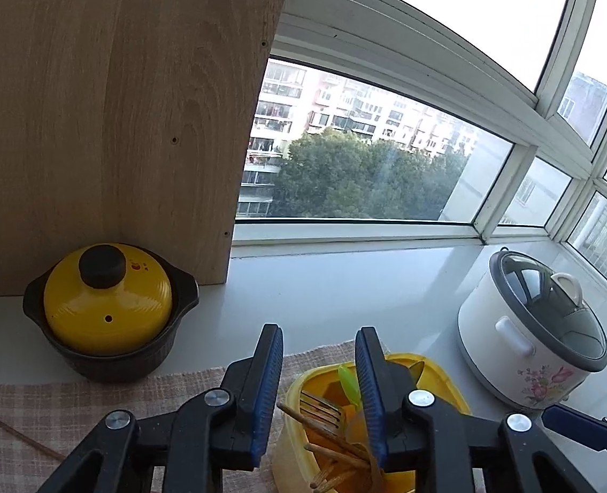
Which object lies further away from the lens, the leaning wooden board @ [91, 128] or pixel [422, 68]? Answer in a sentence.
Pixel [422, 68] is the more distant one.
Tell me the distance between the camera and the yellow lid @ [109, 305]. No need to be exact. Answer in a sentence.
It's roughly 27 centimetres from the lens.
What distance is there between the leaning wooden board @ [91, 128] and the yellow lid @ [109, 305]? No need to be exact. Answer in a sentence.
They're about 19 centimetres apart.
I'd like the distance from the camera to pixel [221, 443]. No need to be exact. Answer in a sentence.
I'd say 7 centimetres.
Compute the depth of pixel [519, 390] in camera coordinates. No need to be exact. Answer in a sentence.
It's about 37 centimetres away.
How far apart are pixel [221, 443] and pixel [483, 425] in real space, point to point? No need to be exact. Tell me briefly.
Roughly 6 centimetres.
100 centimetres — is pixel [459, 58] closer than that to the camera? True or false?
True.
